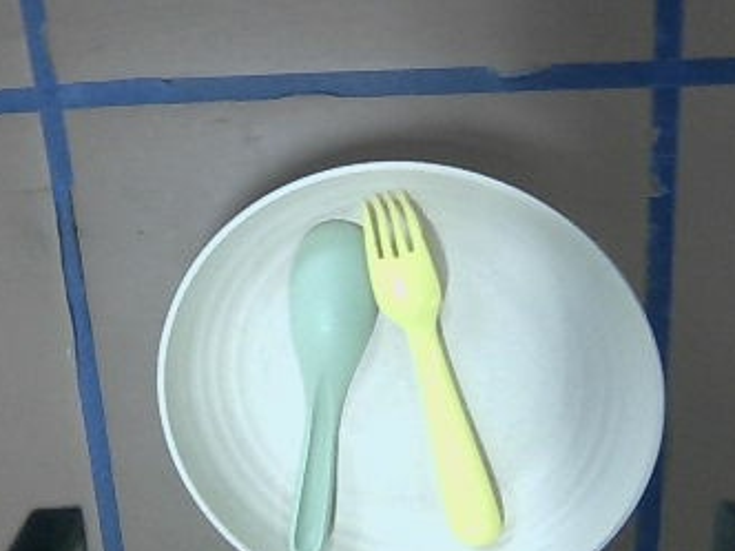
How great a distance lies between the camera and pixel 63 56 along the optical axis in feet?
1.336

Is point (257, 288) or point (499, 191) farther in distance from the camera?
point (257, 288)

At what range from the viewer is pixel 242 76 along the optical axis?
403mm

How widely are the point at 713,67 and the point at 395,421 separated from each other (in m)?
0.189

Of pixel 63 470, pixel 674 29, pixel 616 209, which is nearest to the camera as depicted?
pixel 674 29

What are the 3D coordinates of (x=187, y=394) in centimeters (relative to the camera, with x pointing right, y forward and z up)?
(-7.6, 43.2, -5.0)

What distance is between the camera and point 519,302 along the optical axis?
16.55 inches

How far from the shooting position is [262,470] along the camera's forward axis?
0.452m

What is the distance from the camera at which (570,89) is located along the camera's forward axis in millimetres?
391

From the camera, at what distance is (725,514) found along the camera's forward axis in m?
0.143

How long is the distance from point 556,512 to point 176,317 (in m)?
0.178

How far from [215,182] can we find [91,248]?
6.3 cm

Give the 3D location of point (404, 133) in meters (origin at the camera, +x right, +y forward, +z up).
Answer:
(0.014, 0.405, 0.055)

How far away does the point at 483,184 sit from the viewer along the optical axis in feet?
1.261

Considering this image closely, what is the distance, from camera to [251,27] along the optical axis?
0.396m

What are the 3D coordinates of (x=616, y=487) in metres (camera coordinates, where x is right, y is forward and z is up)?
(0.100, 0.422, -0.086)

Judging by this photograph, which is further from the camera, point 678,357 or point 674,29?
point 678,357

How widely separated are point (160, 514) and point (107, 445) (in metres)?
0.041

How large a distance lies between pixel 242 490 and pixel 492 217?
160mm

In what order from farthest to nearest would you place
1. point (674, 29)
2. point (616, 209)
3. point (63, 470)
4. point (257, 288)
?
point (63, 470) > point (257, 288) > point (616, 209) > point (674, 29)

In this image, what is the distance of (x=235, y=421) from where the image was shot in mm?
446

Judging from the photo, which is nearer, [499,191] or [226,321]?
[499,191]

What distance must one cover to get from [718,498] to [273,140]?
238 mm
